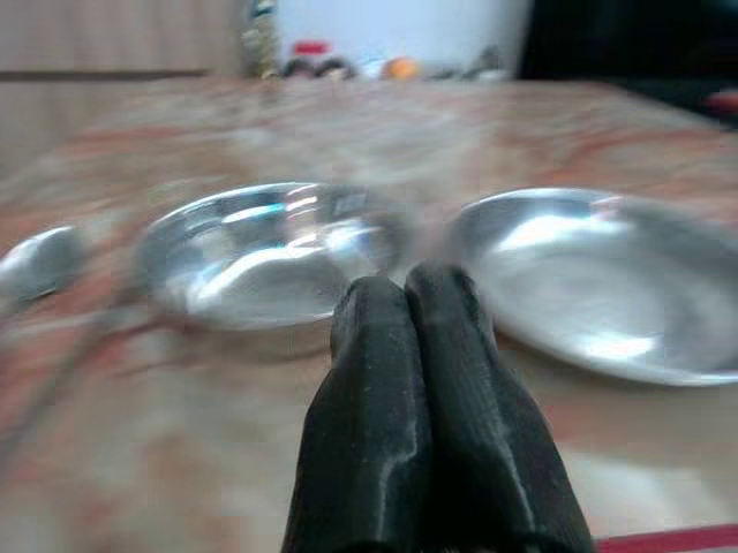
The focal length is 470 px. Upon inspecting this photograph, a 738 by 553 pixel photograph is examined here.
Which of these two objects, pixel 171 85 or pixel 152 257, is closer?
pixel 152 257

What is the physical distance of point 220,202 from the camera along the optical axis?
28.3 centimetres

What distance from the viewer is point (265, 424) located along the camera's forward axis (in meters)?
0.200

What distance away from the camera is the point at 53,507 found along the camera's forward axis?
0.165m

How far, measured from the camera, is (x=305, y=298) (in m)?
0.271

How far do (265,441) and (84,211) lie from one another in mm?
283

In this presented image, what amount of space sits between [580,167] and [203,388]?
0.451 m

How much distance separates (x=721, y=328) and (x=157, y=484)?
29.5 cm

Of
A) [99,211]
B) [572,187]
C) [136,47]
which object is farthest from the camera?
[136,47]

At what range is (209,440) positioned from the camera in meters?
0.191

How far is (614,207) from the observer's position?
337mm

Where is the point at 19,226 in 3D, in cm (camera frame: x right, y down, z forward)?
(-26.4, -3.7, 34.3)

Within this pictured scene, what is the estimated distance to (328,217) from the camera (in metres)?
0.297

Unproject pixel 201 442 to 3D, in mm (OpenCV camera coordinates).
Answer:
(-71, 69, 190)

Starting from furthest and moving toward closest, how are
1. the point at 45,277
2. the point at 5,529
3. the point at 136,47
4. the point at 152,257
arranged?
the point at 136,47 → the point at 45,277 → the point at 152,257 → the point at 5,529

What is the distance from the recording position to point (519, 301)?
0.277 metres

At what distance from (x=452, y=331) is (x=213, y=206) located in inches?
9.50

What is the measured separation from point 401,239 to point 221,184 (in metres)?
0.218

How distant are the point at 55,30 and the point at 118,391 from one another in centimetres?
96.7

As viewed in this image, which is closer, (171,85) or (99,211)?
(99,211)

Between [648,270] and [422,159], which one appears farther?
[422,159]

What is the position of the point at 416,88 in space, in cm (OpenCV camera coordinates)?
(8.3, -35.2, 86.0)

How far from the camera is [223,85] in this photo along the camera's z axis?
31.39 inches
